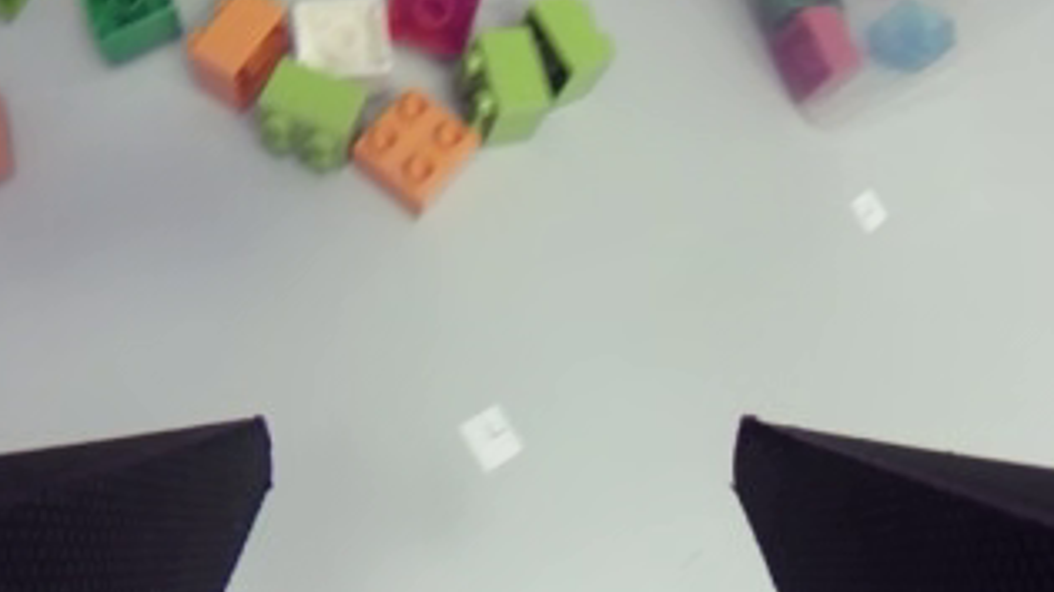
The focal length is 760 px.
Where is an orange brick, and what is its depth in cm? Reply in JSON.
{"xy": [419, 142], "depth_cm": 25.4}
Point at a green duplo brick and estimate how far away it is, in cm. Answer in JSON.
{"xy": [128, 8], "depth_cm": 24.1}
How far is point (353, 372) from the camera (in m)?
0.248
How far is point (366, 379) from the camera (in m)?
0.248
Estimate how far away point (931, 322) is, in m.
0.309
